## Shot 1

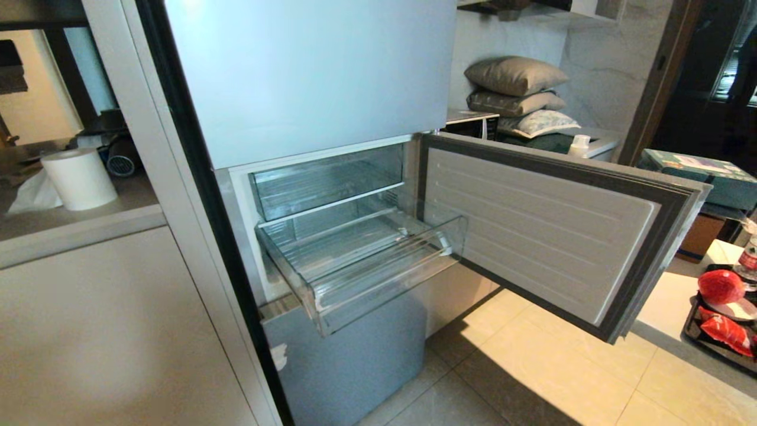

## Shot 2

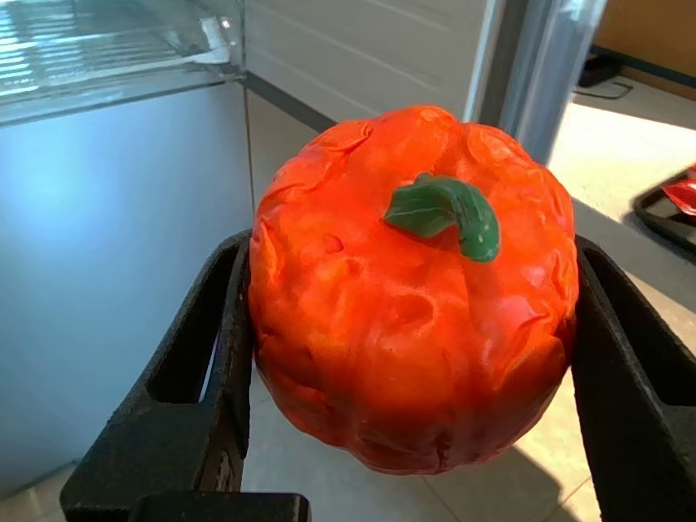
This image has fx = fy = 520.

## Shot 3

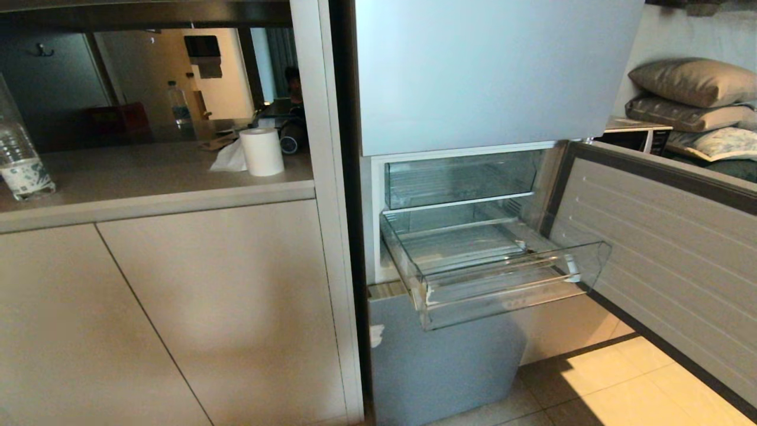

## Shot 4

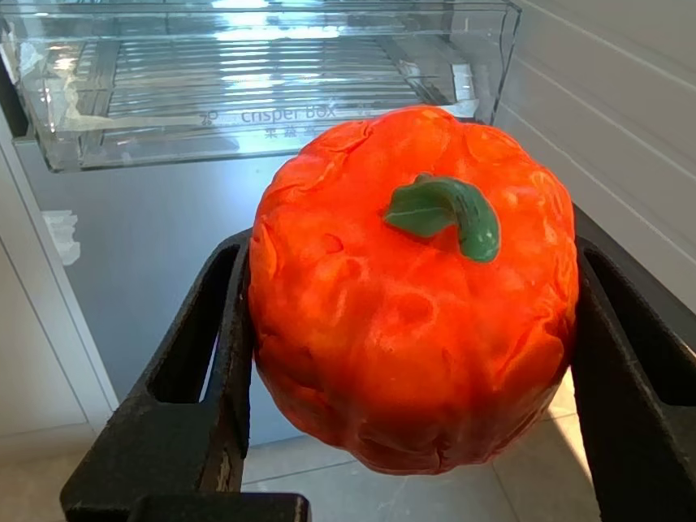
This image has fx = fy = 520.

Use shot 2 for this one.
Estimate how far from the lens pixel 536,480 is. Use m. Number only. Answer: 1.146
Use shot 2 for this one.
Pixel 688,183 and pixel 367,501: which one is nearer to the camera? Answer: pixel 688,183
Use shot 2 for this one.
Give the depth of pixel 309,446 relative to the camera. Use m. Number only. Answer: 1.196
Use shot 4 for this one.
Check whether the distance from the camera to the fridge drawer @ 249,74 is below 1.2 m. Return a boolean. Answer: true
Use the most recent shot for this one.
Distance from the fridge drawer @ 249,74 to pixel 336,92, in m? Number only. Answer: 0.095
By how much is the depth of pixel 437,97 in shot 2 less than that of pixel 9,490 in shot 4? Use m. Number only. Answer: 0.582
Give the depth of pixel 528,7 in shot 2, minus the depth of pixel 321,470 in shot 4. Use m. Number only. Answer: -0.765
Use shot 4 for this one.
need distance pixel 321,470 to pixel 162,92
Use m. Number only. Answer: 0.923
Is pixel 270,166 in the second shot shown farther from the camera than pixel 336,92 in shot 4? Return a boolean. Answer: true
